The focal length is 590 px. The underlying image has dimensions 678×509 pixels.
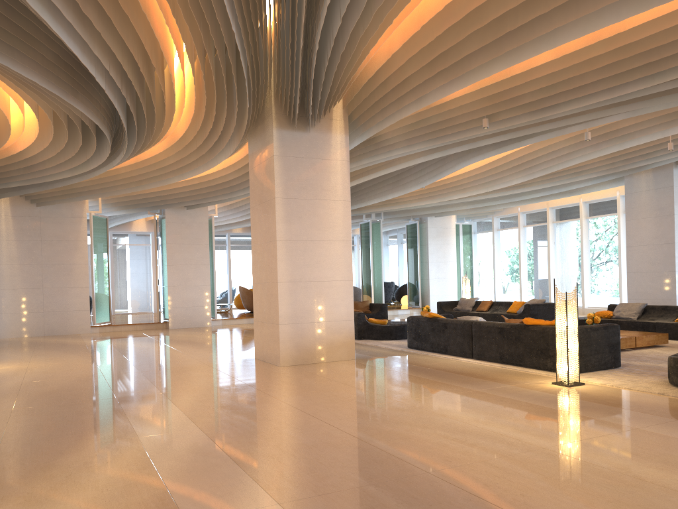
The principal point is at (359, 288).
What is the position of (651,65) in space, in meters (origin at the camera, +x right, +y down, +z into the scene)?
(3.46, -2.65, 6.97)

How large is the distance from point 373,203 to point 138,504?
14.5m

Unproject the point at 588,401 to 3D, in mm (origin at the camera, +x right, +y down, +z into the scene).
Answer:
(2225, 1096, 5707)

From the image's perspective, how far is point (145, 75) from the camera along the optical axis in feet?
23.2

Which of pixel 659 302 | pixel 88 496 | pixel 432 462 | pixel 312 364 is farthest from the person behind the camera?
pixel 659 302

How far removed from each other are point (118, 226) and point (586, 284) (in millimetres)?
17514

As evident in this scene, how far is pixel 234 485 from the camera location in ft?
11.8

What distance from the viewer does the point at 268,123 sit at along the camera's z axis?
884 cm

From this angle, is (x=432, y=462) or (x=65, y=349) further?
(x=65, y=349)

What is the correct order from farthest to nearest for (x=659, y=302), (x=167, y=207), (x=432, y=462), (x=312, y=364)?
(x=167, y=207)
(x=659, y=302)
(x=312, y=364)
(x=432, y=462)

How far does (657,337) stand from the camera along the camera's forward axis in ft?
31.3

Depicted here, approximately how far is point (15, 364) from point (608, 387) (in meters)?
9.17

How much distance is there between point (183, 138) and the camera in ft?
35.9

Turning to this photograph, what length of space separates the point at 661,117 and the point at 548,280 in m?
10.4

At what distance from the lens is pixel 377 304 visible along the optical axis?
1680 cm

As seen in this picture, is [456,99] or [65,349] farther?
[65,349]

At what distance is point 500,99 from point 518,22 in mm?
2737

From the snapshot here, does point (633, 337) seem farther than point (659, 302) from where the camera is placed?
No

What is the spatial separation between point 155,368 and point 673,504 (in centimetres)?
748

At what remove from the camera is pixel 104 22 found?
18.9ft

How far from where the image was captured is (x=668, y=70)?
696 centimetres

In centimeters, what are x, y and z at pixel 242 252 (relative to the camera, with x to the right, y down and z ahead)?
(-521, -158, 2608)

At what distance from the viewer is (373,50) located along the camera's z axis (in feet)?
23.7
